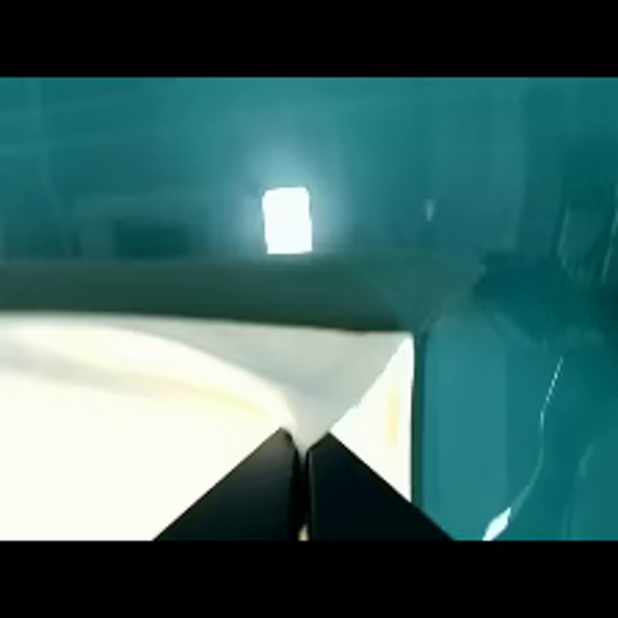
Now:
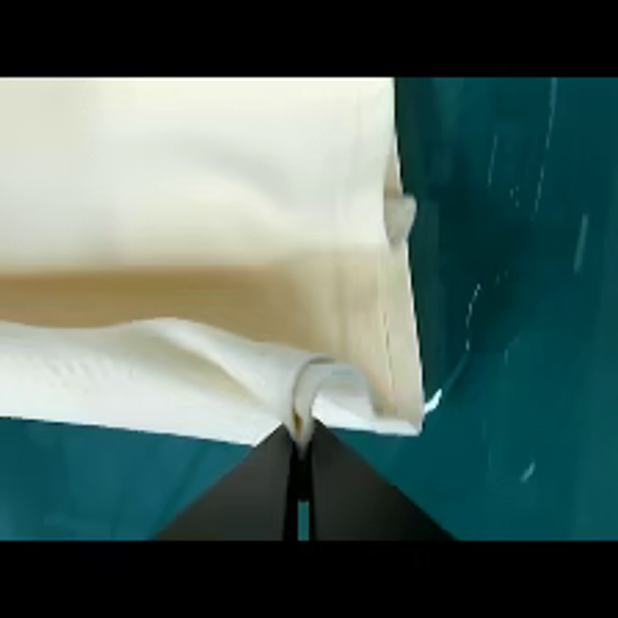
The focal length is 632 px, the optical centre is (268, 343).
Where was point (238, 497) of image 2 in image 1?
on the gripper
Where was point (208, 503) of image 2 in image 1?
on the gripper
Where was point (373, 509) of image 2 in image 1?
on the gripper
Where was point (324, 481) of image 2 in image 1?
on the gripper
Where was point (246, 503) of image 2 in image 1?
on the gripper
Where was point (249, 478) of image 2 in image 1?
on the gripper
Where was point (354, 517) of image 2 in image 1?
on the gripper
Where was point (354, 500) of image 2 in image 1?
on the gripper
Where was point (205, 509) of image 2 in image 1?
on the gripper
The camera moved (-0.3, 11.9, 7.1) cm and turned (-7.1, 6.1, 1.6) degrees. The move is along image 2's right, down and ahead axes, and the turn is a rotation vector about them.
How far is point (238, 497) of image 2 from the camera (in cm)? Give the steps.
In image 1: it moves with the camera, so can't triangulate
Depth by eye ≈ 11.9 cm
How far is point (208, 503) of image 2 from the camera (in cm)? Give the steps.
In image 1: it moves with the camera, so can't triangulate
Depth by eye ≈ 11.9 cm
